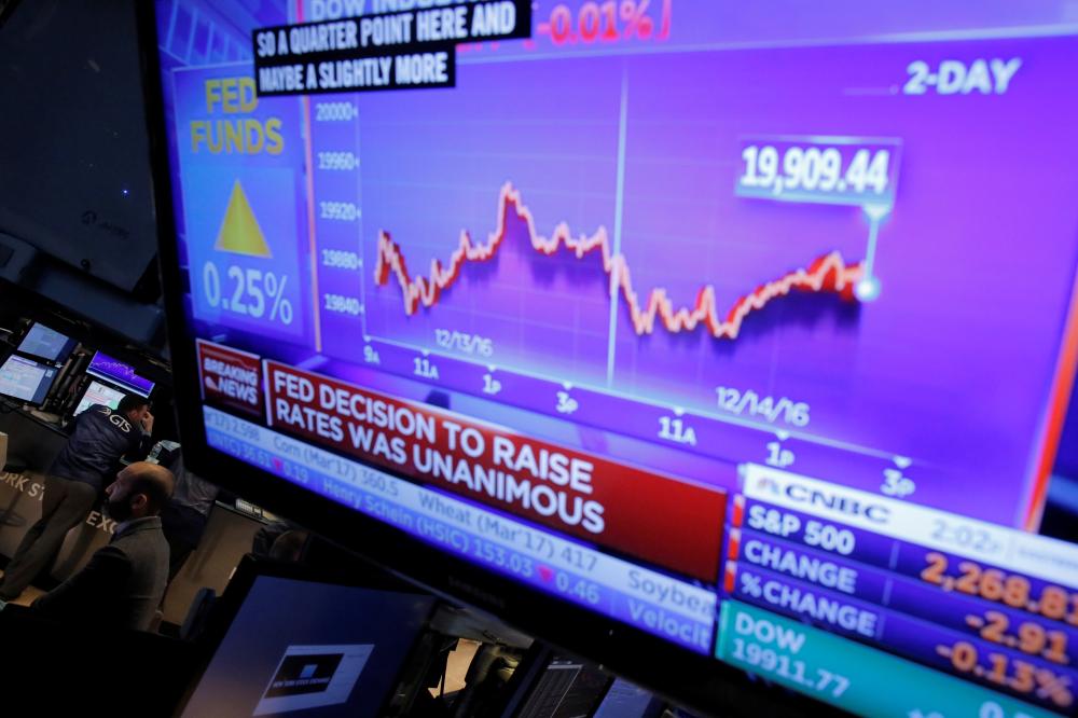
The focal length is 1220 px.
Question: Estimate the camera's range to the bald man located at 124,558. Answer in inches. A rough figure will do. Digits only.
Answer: 179

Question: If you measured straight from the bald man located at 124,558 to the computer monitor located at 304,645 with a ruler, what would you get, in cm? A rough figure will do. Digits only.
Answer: 254

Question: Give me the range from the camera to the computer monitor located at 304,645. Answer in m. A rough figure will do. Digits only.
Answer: 2.27

